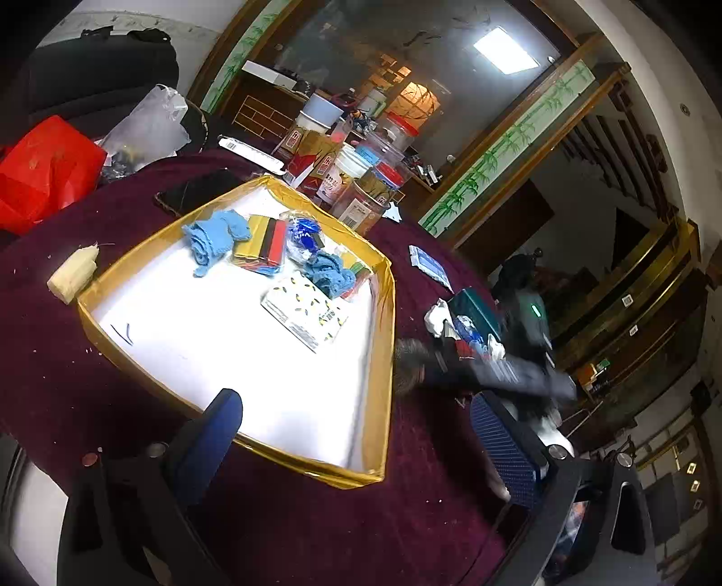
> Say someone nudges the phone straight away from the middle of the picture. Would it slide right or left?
left
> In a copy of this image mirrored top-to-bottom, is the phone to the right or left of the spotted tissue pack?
left
